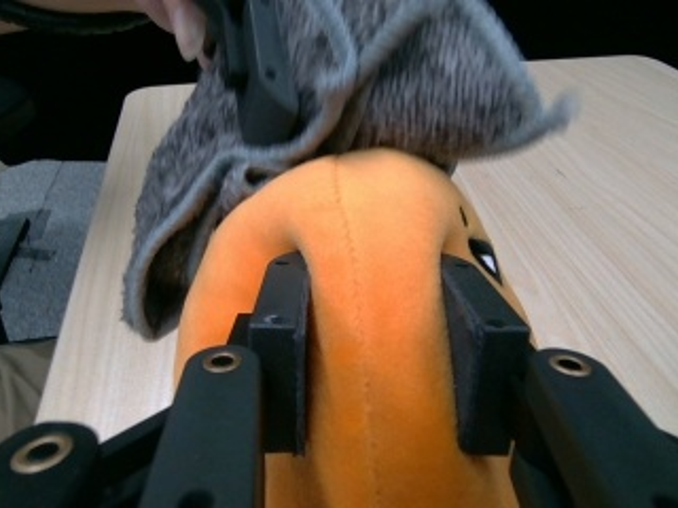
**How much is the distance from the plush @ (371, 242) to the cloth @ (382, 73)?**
about 0.050 m

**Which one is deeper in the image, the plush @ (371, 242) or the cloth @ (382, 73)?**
the cloth

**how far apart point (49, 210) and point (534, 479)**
about 1.606 m

